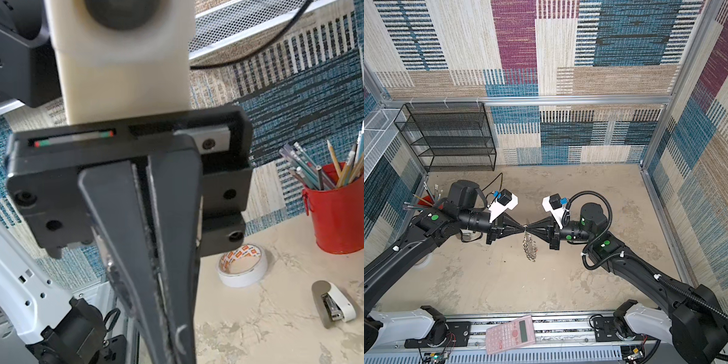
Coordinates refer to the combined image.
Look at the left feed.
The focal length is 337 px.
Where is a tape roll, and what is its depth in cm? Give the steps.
Location: (244, 266)
Endpoints: (219, 276), (267, 256)
Apparent size = sqrt((267 - 219)^2 + (276 - 256)^2) = 52 px
Actual size ≈ 9.0 cm
Distance = focal length * actual size / apparent size = 337 * 9.0 / 52 = 58.3 cm
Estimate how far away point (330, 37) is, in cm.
64.1
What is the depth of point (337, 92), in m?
0.684
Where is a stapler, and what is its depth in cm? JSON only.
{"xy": [334, 303], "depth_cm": 45.5}
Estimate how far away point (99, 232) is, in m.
0.126
